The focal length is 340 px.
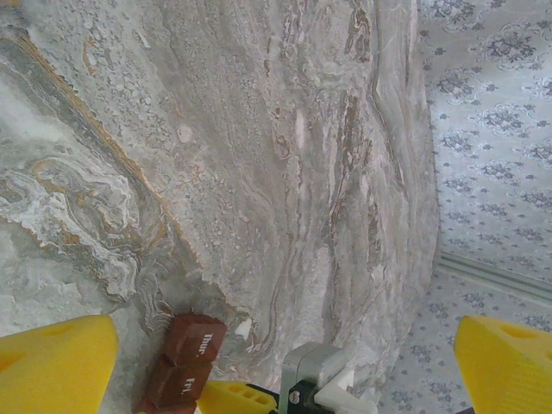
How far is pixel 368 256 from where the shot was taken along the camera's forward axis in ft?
1.568

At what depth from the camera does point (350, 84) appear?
33.2 cm

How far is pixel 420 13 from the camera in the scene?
42.0 cm

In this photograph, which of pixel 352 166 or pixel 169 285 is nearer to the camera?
pixel 169 285

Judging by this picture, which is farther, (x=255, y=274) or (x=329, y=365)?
(x=255, y=274)

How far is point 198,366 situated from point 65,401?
17.2 cm

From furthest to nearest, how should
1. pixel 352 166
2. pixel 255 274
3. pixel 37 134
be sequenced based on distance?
pixel 352 166 → pixel 255 274 → pixel 37 134

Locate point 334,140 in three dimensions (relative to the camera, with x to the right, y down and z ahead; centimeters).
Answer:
(5.3, -6.7, 33.4)

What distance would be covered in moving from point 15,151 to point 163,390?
0.526 ft

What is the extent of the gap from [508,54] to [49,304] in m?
0.524

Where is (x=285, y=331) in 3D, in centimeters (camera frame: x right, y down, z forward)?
(0.6, 13.0, 35.3)

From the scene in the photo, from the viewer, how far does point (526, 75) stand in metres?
0.421

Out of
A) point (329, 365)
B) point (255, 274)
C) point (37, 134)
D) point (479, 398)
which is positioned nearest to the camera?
point (479, 398)

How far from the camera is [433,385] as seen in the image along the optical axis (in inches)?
29.71

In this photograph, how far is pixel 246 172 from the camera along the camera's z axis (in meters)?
0.252

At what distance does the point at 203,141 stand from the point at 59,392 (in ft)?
0.546

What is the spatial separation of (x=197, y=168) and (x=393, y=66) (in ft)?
0.960

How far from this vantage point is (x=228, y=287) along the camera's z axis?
0.269 m

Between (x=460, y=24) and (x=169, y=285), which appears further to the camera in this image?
(x=460, y=24)

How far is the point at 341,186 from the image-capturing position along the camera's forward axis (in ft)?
1.209

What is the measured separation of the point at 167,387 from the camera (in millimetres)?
213

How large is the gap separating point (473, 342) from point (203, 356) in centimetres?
19.0

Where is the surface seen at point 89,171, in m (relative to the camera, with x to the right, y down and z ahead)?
(-0.095, -0.018, 0.168)
